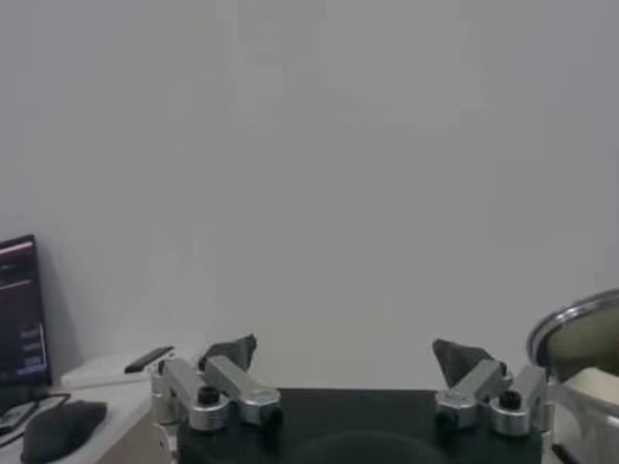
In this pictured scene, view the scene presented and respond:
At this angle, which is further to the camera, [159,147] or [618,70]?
[159,147]

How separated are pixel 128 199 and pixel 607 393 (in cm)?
70.3

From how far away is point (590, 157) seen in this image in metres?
0.60

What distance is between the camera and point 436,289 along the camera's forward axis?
2.187 feet

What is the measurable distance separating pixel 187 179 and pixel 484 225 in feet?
1.52

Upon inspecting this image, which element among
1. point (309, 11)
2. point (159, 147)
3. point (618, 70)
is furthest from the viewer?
point (159, 147)

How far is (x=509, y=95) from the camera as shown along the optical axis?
24.31 inches

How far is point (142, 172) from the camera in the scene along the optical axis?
759 millimetres

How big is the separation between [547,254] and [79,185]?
74.7 centimetres

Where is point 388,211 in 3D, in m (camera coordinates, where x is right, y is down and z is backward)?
(0.117, -0.030, -0.672)

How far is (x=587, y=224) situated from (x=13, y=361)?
3.033ft

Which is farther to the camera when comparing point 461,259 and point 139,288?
point 139,288

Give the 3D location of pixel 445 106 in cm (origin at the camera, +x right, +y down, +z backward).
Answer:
(19.3, -17.8, -64.0)

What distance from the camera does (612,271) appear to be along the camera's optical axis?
23.86 inches

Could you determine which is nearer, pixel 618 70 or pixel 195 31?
pixel 618 70

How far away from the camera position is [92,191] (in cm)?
78.2

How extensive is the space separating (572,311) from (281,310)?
415 mm

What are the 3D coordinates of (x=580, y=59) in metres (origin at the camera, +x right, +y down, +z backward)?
(0.362, -0.231, -0.591)

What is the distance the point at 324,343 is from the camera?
71.3 centimetres

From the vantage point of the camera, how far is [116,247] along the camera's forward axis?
0.78m

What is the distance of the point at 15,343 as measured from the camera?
0.79 m

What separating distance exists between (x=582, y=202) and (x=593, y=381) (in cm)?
33.2

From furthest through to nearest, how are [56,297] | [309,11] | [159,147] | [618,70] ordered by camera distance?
[56,297]
[159,147]
[309,11]
[618,70]
